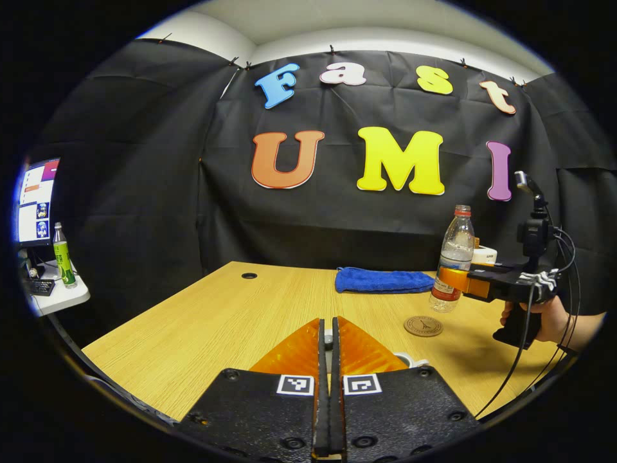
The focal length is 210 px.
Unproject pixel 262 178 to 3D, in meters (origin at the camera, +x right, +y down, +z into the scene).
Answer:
(-0.191, -0.245, 0.801)

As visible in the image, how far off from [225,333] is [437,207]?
0.779m

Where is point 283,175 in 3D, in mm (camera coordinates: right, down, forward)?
(-104, -253, 786)

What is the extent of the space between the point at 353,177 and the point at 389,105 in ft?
1.368

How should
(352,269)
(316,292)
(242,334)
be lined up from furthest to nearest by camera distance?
1. (352,269)
2. (316,292)
3. (242,334)

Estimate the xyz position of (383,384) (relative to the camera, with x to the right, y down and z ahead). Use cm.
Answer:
(2.8, 7.0, 5.6)

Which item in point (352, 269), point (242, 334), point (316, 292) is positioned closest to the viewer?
point (242, 334)

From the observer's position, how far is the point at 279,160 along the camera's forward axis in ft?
2.605

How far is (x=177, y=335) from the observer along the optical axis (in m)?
0.283

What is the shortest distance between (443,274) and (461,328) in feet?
0.720

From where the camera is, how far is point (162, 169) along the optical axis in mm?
641

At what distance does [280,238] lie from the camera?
31.32 inches

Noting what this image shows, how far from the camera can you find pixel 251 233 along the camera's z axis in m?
0.824

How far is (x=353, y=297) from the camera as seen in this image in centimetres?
52.5

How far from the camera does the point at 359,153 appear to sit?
2.349 ft

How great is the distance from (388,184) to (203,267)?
894 mm

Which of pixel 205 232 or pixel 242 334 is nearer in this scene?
pixel 242 334

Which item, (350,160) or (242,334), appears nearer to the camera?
(242,334)

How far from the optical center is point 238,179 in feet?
2.675

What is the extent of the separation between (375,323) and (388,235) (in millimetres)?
402

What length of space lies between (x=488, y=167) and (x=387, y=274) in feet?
2.145

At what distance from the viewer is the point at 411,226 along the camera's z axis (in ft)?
2.207

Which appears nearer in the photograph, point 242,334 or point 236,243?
point 242,334
